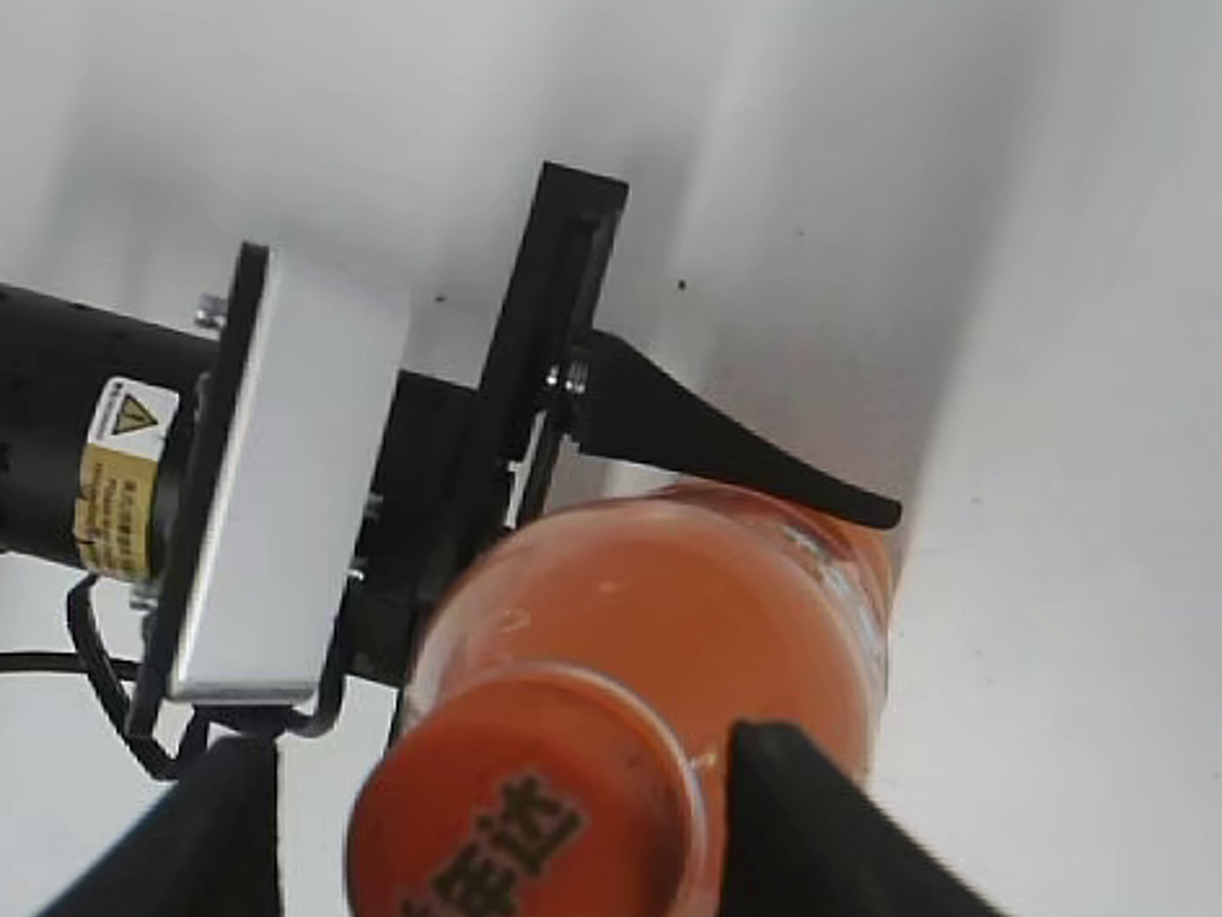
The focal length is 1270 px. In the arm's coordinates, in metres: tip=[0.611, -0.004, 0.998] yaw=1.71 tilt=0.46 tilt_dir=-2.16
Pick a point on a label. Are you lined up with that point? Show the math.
Label: at (133, 415)
Going straight down, the gripper lands at: (502, 832)
Offset right in the picture ≈ -0.146 m
Offset up in the picture ≈ 0.039 m
Picture right, in the arm's axes = (cos(yaw), sin(yaw)) = (cos(1.71), sin(1.71)) = (-0.139, 0.990)
Picture up, in the arm's axes = (-sin(yaw), cos(yaw)) = (-0.990, -0.139)
Move = offset right × picture right + offset up × picture up = -0.146 × (-0.139, 0.990) + 0.039 × (-0.990, -0.139) = (-0.018, -0.150) m
Goal = tip + move = (0.611, -0.004) + (-0.018, -0.150) = (0.593, -0.154) m
Distance to move = √((-0.018)² + (-0.150)²) = 0.151 m
Lined up (within 0.02 m)? 0.151 ≥ 0.02, so no
